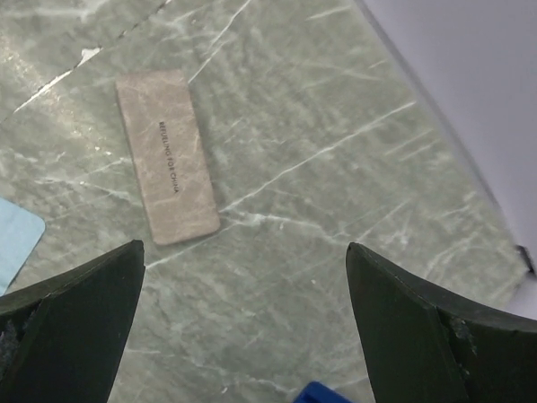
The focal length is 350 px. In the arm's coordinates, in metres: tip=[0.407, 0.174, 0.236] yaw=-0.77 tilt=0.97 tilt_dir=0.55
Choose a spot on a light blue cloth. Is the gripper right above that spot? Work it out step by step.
Light blue cloth: at (1, 232)
Spot straight below the gripper: (182, 236)
Error right in the image ≈ -0.155 m
Error up in the image ≈ 0.003 m
Image right, in the arm's axes = (cos(yaw), sin(yaw)) = (cos(-0.77), sin(-0.77)) = (0.718, -0.696)
Image up, in the arm's axes = (-sin(yaw), cos(yaw)) = (0.696, 0.718)
Move = error right * image right + error up * image up = -0.155 * (0.718, -0.696) + 0.003 * (0.696, 0.718) = (-0.109, 0.110) m
Target = tip + move = (0.407, 0.174) + (-0.109, 0.110) = (0.298, 0.284) m
Length of the move = sqrt((-0.109)^2 + 0.110^2) = 0.155 m
Lined up (within 0.02 m)? 0.155 >= 0.02, so no
